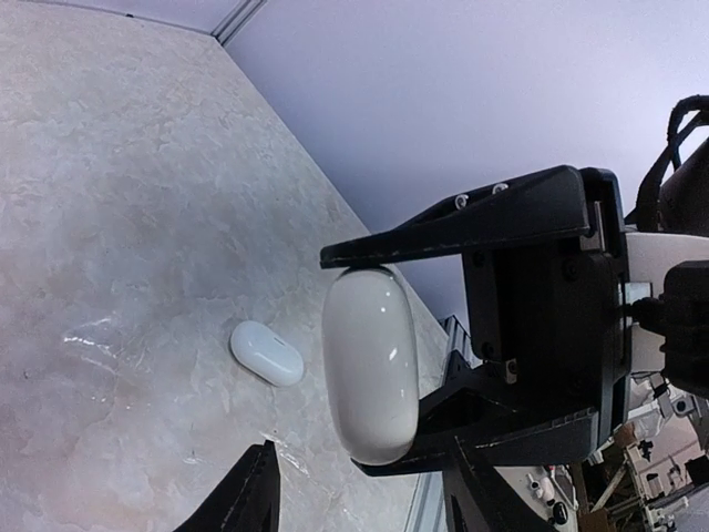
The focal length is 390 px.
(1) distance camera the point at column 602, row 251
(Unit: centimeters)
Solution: 11.7 centimeters
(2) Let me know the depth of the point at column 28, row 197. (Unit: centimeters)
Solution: 20.3 centimeters
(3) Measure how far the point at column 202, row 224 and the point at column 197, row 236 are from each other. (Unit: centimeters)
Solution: 1.7 centimeters
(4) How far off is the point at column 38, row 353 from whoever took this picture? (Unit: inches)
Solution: 6.6 inches
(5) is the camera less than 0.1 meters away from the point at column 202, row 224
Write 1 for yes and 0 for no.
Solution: 0
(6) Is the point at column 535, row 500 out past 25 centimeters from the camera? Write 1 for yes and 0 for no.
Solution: 1
